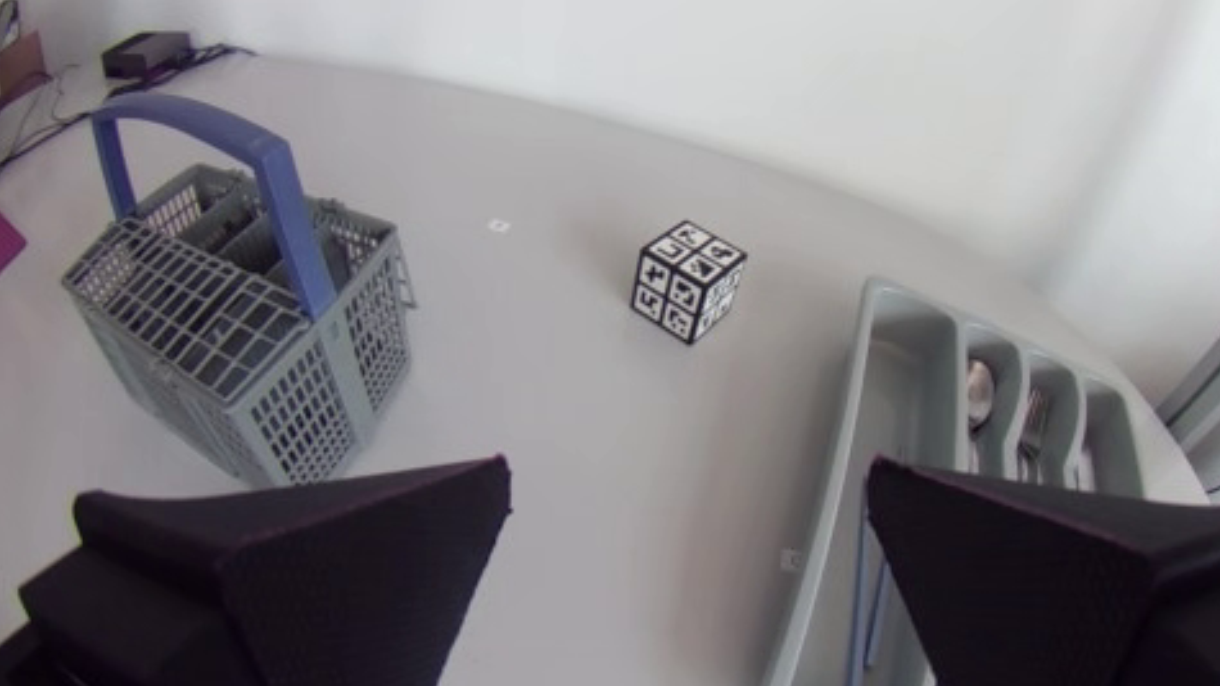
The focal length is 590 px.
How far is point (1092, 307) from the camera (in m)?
0.71
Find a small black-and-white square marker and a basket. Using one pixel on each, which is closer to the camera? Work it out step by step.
Small black-and-white square marker: at (687, 276), depth ≈ 41.8 cm
Basket: at (237, 286), depth ≈ 23.8 cm
Comparison: 23.8 < 41.8
Closer to the camera: basket
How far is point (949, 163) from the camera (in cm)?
65.4
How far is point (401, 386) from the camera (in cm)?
36.0
